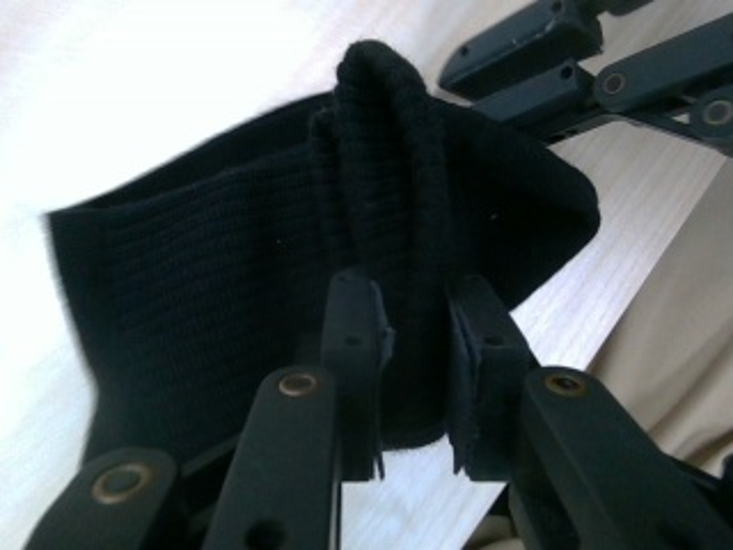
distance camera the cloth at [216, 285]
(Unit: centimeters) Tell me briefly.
10.2 centimeters from the camera.
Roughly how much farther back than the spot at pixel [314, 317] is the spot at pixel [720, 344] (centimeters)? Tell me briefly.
15.6 centimeters, approximately.
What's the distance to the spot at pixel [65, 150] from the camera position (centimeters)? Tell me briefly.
Estimated at 12.9 centimeters.
